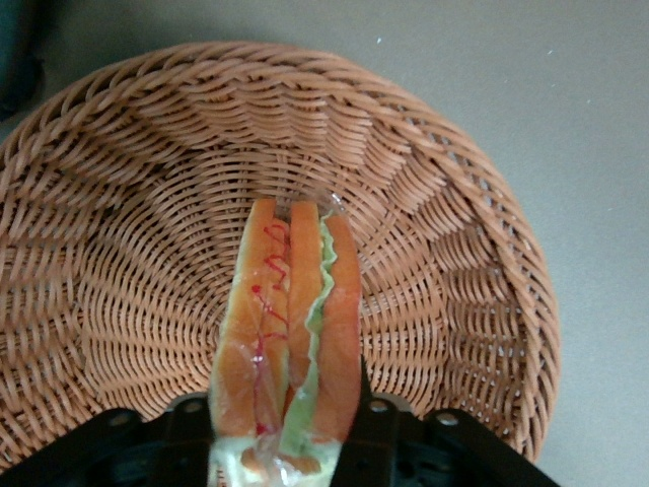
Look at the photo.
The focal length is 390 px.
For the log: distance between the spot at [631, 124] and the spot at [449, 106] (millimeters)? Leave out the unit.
96

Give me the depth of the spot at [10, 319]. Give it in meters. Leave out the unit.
0.205

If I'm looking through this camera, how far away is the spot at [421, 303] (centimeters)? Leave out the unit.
21.6

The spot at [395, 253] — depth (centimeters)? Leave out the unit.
21.0

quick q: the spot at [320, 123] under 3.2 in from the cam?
No

